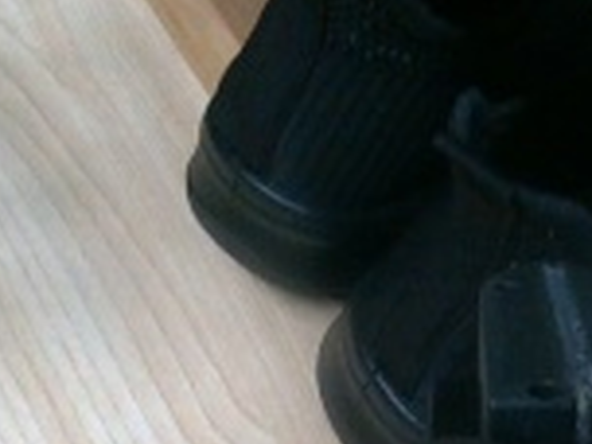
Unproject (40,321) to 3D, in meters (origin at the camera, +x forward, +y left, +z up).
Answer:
(0.295, 0.081, -0.033)

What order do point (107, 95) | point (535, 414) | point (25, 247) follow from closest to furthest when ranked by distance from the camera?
point (535, 414), point (25, 247), point (107, 95)

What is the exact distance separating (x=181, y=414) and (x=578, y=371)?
208 mm

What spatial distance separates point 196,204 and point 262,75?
5.9cm

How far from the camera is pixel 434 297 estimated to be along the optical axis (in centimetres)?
20.5

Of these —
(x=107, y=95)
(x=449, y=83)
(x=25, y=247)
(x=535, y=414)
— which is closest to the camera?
(x=535, y=414)

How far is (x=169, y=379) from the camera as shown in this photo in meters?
0.282

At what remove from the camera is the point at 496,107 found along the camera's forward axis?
7.92 inches

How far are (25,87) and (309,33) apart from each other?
166 mm

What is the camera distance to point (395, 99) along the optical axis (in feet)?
0.759

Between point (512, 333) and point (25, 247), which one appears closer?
point (512, 333)

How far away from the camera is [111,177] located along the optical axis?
33.2 centimetres

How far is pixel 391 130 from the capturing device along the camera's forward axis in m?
0.238

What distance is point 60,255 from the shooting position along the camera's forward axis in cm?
31.1

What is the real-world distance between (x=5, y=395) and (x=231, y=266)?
8.2cm

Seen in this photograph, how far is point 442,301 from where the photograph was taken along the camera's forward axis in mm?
202

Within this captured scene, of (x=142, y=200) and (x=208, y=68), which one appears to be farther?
(x=208, y=68)

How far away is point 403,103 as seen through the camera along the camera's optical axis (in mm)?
232

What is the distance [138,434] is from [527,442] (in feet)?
0.692

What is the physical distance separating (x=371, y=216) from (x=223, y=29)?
0.470ft

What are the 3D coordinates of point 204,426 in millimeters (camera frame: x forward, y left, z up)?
(272, 28, -65)

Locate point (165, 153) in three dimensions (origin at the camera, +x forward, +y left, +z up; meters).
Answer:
(0.339, 0.047, 0.025)

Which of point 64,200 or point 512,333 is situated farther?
point 64,200
